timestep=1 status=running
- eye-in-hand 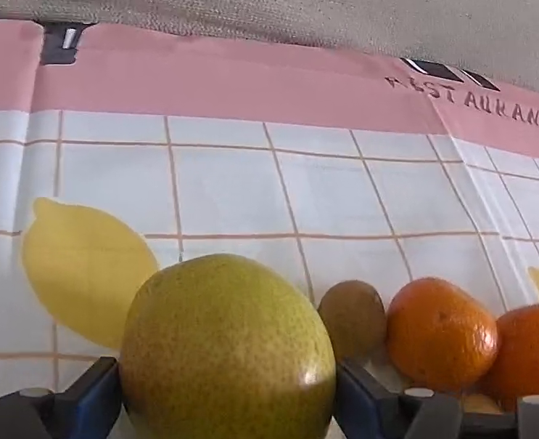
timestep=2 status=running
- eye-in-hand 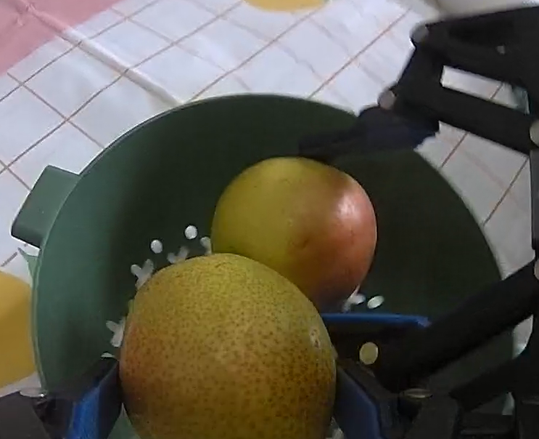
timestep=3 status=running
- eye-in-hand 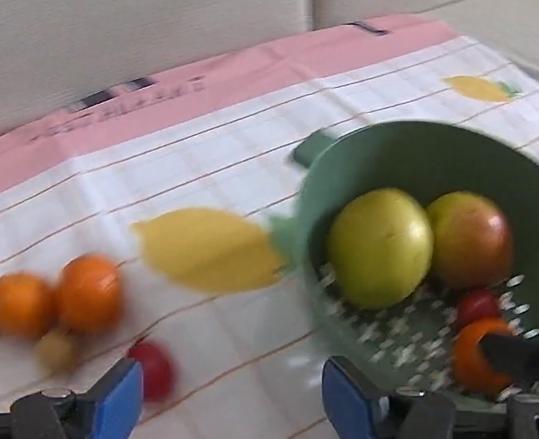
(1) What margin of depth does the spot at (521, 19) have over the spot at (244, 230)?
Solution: 0.297 meters
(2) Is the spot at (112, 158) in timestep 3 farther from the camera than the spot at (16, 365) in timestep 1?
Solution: yes
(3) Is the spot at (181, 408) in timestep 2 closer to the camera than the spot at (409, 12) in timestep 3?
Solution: yes
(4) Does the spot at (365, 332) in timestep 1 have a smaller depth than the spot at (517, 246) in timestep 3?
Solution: yes
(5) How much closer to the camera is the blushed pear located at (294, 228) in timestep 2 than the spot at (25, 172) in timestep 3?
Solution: 0.204 meters
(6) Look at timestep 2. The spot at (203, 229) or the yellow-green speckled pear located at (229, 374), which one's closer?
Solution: the yellow-green speckled pear located at (229, 374)
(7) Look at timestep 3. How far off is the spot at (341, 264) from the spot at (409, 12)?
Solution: 0.507 meters
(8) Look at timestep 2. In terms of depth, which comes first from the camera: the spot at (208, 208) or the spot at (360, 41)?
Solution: the spot at (208, 208)
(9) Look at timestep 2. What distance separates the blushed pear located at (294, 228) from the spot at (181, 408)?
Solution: 0.098 meters
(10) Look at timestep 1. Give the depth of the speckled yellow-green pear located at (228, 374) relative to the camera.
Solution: 0.117 meters
